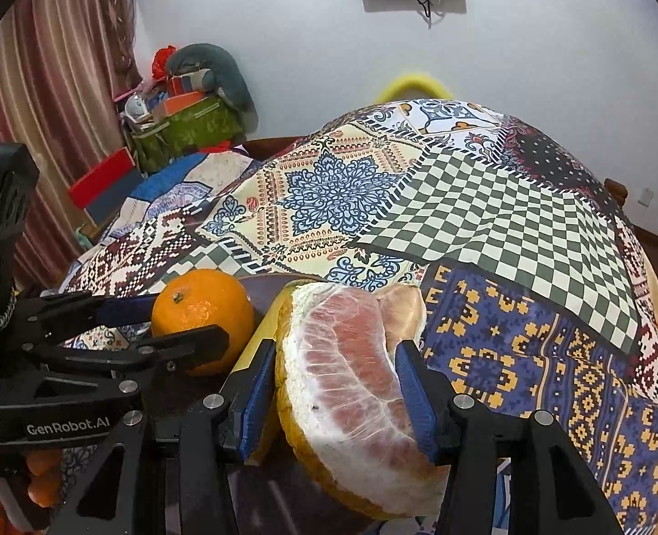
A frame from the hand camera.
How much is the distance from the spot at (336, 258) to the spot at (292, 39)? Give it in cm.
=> 134.1
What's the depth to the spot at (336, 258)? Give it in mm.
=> 226
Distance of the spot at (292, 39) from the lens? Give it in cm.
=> 100.9
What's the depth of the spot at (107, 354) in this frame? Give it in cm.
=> 8.1
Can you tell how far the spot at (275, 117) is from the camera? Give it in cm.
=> 138.8
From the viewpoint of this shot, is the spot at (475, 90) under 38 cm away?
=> No
